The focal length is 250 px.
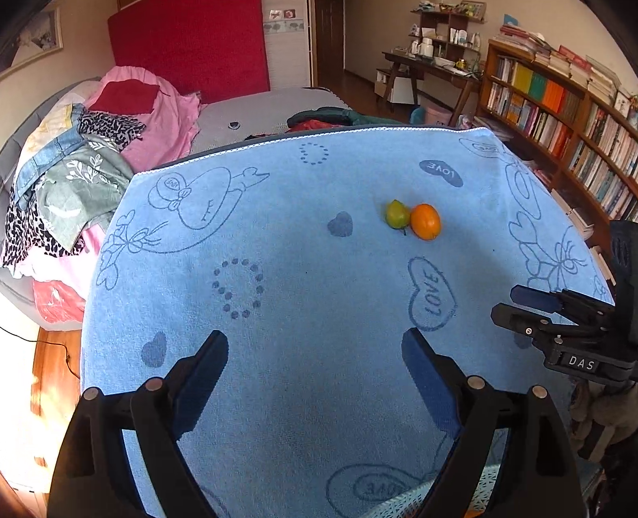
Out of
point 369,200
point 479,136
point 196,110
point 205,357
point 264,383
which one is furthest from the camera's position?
point 196,110

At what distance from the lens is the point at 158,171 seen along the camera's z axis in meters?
0.37

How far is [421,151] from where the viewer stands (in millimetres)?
393

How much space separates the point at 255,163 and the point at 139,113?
127.7 centimetres

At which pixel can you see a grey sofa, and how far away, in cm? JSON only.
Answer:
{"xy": [256, 109], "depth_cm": 145.5}

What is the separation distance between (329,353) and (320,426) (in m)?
0.06

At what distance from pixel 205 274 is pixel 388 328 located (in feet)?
0.61

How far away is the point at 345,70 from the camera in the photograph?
12.915 feet

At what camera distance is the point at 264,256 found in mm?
252

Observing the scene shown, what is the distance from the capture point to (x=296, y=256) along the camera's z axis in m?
0.25

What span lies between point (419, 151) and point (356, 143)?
4.55 inches

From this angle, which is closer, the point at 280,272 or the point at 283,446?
the point at 283,446

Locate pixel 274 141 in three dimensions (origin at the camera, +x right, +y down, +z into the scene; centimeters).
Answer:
(-7.9, -21.3, 41.2)

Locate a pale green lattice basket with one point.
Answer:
(403, 509)

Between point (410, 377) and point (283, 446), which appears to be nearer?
point (283, 446)

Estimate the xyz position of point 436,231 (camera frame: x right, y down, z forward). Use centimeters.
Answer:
(13.1, -3.1, 25.6)

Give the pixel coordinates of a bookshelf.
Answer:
(561, 106)

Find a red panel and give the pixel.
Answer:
[187, 41]

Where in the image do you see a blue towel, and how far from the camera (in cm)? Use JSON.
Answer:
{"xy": [301, 280], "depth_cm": 23.7}

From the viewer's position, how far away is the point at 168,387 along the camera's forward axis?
0.07m

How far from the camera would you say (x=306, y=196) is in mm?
308

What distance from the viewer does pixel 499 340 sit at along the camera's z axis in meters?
0.20
